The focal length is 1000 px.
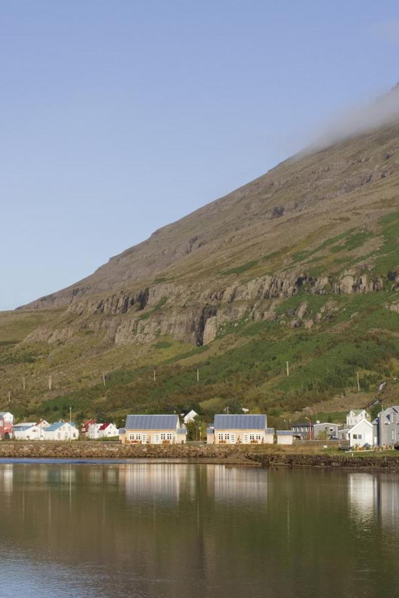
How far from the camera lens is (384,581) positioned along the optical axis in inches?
1549

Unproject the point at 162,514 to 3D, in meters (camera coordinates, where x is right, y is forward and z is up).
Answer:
(-2.54, 67.57, -14.72)

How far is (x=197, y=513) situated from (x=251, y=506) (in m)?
6.32

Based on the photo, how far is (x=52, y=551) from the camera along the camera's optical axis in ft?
161

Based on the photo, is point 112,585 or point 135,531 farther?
point 135,531

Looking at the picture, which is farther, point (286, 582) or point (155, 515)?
point (155, 515)

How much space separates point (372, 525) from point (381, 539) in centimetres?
658

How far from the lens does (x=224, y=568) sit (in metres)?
43.3

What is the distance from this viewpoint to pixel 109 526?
60259mm

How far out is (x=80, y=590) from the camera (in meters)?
37.8

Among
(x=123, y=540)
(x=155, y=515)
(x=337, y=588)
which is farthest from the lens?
(x=155, y=515)

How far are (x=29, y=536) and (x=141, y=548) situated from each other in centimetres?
845

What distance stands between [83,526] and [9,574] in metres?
18.2

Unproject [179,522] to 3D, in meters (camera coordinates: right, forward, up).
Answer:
(-1.28, 62.16, -14.06)

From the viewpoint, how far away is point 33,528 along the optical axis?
59.0 m

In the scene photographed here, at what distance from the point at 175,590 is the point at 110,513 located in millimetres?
31276

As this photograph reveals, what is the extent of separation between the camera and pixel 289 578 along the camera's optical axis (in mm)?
40207

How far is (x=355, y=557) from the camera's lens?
4632 cm

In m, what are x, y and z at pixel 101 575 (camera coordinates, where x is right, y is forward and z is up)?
(-4.08, 41.27, -11.60)

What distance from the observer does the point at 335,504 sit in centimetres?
7392

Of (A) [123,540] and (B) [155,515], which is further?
(B) [155,515]

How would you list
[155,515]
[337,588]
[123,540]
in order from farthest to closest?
[155,515], [123,540], [337,588]

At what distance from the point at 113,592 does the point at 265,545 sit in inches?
609
